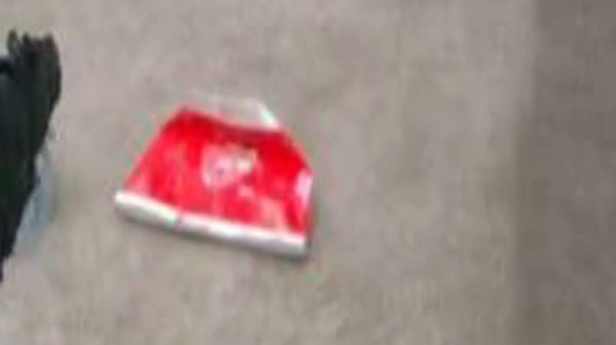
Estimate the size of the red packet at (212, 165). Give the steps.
True size ~ 15.1 cm
Opposite edges: (146, 150), (311, 188)
Size in the image = sqrt((311 - 146)**2 + (188 - 150)**2) = 169 px
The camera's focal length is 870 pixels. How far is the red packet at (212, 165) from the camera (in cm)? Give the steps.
Depth = focal length * true size / size in the image = 870 * 15.1 / 169 = 77.7 cm
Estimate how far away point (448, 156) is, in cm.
81.1
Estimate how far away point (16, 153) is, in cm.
10.7
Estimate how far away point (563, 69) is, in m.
0.92
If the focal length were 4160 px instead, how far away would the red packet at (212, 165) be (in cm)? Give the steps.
Depth = focal length * true size / size in the image = 4160 * 15.1 / 169 = 371.7 cm
